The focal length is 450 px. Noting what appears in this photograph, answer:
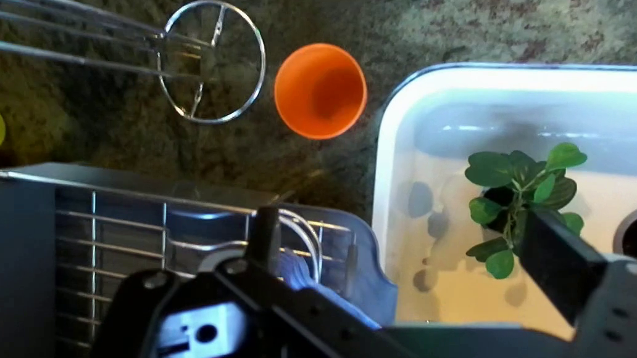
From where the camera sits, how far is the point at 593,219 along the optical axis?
2.005ft

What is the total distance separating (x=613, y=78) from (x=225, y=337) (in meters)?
0.422

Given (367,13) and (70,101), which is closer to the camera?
(367,13)

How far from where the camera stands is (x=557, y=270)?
0.137m

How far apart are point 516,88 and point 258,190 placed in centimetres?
27.7

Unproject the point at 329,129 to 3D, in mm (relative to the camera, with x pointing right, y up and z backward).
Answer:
(9, 44, -394)

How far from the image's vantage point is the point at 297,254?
0.416 m

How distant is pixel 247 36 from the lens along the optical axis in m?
0.463

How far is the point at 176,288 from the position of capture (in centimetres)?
10.7

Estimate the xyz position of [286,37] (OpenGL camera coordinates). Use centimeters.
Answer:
(-3.3, 14.2, -45.3)

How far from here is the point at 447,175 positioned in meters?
0.634

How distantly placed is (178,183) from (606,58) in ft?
1.302

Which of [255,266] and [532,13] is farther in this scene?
[532,13]

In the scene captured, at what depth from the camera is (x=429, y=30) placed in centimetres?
41.8

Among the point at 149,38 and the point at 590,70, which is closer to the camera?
the point at 590,70

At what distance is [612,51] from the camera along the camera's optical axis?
0.386m

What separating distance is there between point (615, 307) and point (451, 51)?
358mm

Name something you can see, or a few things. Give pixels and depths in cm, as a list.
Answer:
- orange cup [320, 91]: 42.5 cm
